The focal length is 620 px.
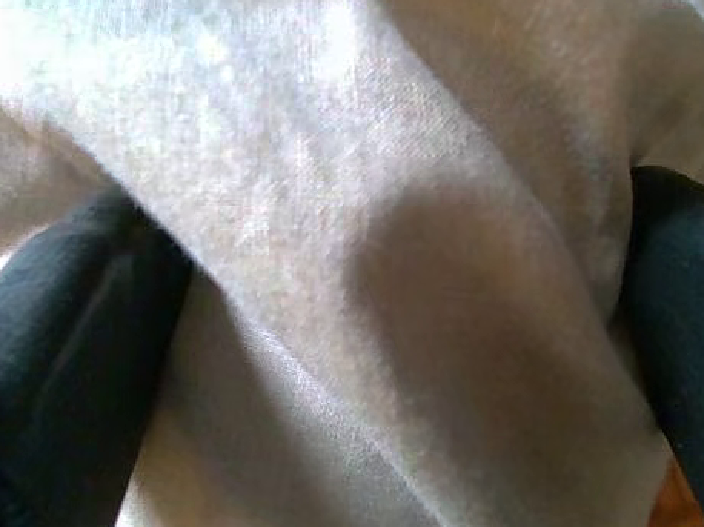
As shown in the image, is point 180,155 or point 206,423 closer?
point 180,155

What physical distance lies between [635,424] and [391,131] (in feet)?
0.153

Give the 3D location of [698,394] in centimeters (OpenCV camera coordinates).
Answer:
(3.9, 1.5, 6.7)

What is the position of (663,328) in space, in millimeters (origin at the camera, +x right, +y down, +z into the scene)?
(39, 8, 74)

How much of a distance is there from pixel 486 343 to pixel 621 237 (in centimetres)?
2.7

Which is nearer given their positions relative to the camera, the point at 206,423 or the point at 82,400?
the point at 82,400

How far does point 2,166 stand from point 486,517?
0.072m

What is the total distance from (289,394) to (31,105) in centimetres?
4.5

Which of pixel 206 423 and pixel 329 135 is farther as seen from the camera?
pixel 206 423

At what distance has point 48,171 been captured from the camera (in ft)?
0.259

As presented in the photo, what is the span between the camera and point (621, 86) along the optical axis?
0.072 meters

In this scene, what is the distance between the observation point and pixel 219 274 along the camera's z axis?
68mm

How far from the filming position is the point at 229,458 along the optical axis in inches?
3.35

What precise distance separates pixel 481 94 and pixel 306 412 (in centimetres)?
4.4

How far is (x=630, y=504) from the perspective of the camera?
0.075 metres

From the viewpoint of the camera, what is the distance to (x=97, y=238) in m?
0.067

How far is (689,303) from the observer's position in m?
0.069

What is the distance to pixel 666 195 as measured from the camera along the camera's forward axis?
0.076 m

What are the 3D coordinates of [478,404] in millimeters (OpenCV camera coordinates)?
(14, 15, 65)

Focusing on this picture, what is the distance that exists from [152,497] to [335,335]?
4.5 cm

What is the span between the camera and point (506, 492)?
0.217ft
